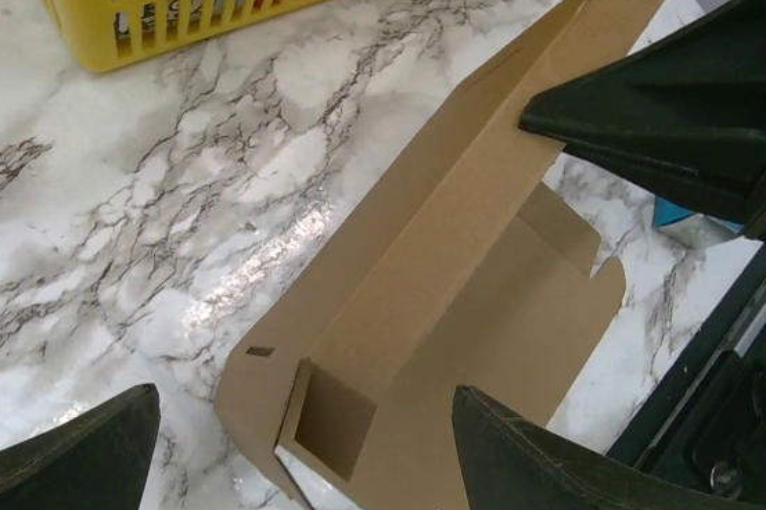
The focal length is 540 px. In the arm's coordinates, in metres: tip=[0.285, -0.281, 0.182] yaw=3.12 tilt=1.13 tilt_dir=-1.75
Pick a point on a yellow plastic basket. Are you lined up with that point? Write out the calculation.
Yellow plastic basket: at (111, 28)
Spot straight below the gripper: (278, 407)
Error right in the picture ≈ -0.071 m
Error up in the picture ≈ 0.192 m
Picture right, in the arm's axes = (cos(yaw), sin(yaw)) = (cos(3.12), sin(3.12)) = (-1.000, 0.022)
Picture up, in the arm's axes = (-sin(yaw), cos(yaw)) = (-0.022, -1.000)
Move = error right × picture right + error up × picture up = -0.071 × (-1.000, 0.022) + 0.192 × (-0.022, -1.000) = (0.067, -0.194) m
Goal = tip + move = (0.285, -0.281) + (0.067, -0.194) = (0.352, -0.475) m
Distance to move = √(0.067² + (-0.194)²) = 0.205 m
Lined up (within 0.02 m)? 0.205 ≥ 0.02, so no
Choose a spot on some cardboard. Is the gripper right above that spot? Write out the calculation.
Cardboard: at (453, 280)
Spot straight below the gripper: (278, 407)
Error right in the picture ≈ 0.054 m
Error up in the picture ≈ 0.041 m
Picture right, in the arm's axes = (cos(yaw), sin(yaw)) = (cos(3.12), sin(3.12)) = (-1.000, 0.022)
Picture up, in the arm's axes = (-sin(yaw), cos(yaw)) = (-0.022, -1.000)
Move = error right × picture right + error up × picture up = 0.054 × (-1.000, 0.022) + 0.041 × (-0.022, -1.000) = (-0.055, -0.040) m
Goal = tip + move = (0.285, -0.281) + (-0.055, -0.040) = (0.230, -0.321) m
Distance to move = √((-0.055)² + (-0.040)²) = 0.068 m
Lined up (within 0.02 m)? 0.068 ≥ 0.02, so no
